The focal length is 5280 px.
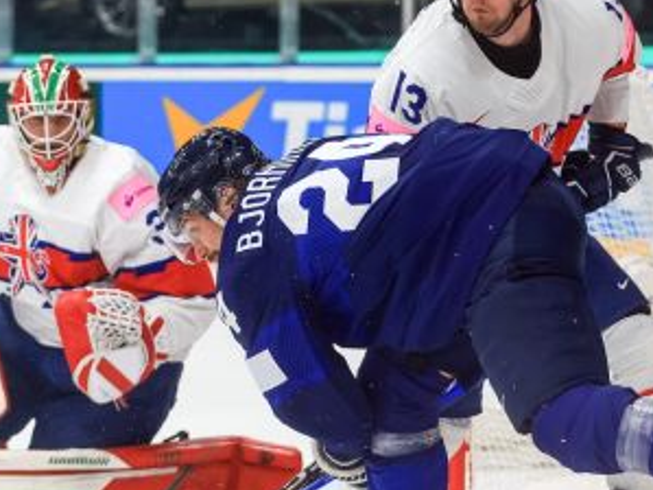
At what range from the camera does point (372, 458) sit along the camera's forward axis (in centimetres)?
742

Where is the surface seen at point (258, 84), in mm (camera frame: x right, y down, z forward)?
(-243, -577, 18971)

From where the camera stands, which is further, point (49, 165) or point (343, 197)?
point (49, 165)

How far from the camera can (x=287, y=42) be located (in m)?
19.3

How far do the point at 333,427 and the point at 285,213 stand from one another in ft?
0.99

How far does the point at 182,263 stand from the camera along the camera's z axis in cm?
917

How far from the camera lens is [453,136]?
23.9ft

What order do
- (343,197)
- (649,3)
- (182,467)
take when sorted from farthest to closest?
(649,3), (182,467), (343,197)

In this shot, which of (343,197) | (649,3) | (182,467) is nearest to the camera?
(343,197)

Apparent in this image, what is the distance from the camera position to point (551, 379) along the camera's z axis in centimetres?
689

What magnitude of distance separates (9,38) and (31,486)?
428 inches

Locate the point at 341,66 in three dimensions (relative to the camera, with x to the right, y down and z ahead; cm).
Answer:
(5, -63, 1869)

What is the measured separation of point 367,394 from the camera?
24.4 feet

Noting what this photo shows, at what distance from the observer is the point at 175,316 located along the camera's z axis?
30.1 ft

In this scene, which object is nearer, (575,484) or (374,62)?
(575,484)

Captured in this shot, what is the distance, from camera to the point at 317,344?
706 cm

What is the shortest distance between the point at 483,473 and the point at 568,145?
44.3 inches

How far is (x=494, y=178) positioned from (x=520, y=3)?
1.11 metres

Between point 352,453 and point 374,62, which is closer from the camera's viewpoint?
point 352,453

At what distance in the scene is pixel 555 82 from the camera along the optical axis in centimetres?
843

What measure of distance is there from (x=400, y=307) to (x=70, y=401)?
2.44 meters

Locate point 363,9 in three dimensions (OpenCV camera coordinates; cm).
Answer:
(14, -86, 1940)

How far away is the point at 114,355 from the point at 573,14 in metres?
1.09
